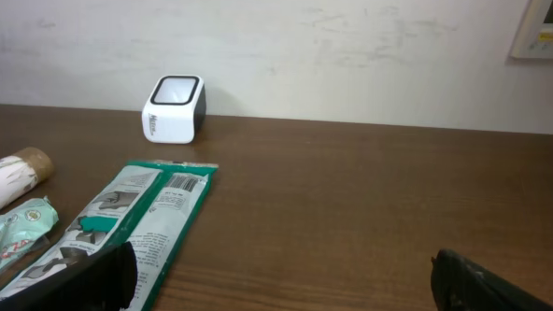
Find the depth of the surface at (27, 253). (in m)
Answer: About 0.314 m.
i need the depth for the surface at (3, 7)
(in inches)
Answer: About 23.6 in.
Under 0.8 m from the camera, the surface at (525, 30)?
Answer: Yes.
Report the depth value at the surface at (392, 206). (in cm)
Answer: About 38.6 cm.
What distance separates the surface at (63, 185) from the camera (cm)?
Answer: About 42.0 cm.
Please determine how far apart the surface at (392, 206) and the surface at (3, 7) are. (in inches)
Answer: About 31.8 in.
